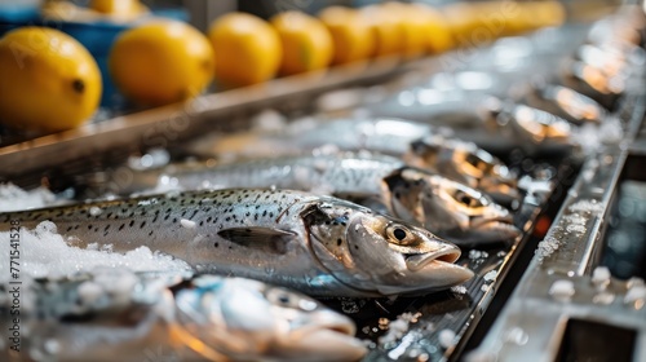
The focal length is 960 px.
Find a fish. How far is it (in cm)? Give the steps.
Pixel: (348, 184)
Edge pixels: (135, 172), (507, 215)
Span in the image = √((507 - 135)² + (215 - 172)²) = 374 px
Actual span ≈ 22.2 cm
Distance = focal length · actual span / span in the image = 960 · 22.2 / 374 = 57.0 cm
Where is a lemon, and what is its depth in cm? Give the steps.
Pixel: (162, 62)
Edge pixels: (109, 66), (213, 58)
Span in the image = √((213 - 109)² + (66 - 58)²) = 104 px
Actual span ≈ 7.9 cm
Distance = focal length · actual span / span in the image = 960 · 7.9 / 104 = 72.9 cm
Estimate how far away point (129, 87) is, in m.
0.743
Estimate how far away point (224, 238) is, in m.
0.474
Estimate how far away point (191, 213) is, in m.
0.489
